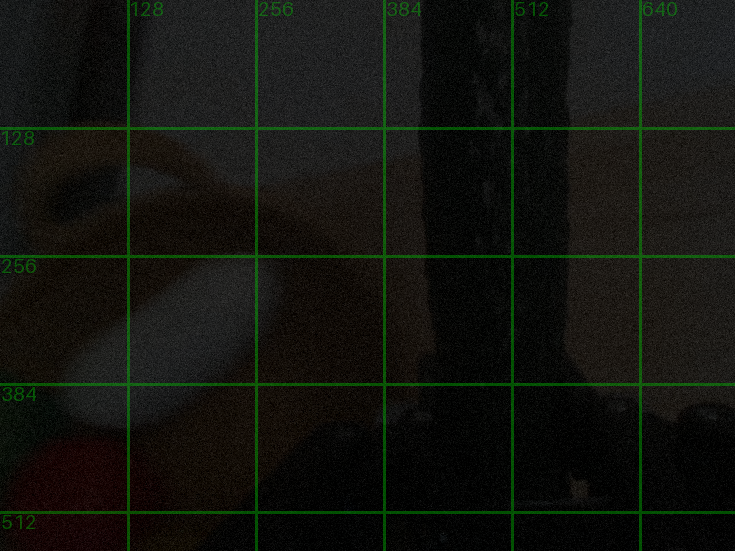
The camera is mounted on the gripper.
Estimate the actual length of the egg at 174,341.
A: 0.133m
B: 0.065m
A
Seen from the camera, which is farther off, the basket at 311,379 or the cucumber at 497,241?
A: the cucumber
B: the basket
B
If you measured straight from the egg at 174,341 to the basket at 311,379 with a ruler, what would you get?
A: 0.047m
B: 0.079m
B
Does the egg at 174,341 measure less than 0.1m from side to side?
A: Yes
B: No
A
